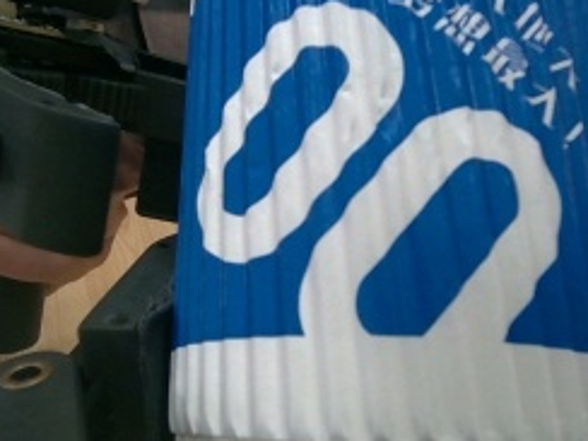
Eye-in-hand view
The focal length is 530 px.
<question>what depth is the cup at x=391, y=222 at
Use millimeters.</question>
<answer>49 millimeters</answer>
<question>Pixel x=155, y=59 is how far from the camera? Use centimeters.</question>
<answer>18.5 centimeters</answer>
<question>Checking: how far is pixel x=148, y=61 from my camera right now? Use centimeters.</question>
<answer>18.4 centimeters</answer>
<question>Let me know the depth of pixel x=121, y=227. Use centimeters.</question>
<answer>44.4 centimeters</answer>
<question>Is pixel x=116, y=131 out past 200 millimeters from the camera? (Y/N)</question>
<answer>N</answer>
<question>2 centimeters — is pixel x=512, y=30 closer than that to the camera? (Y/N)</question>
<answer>N</answer>
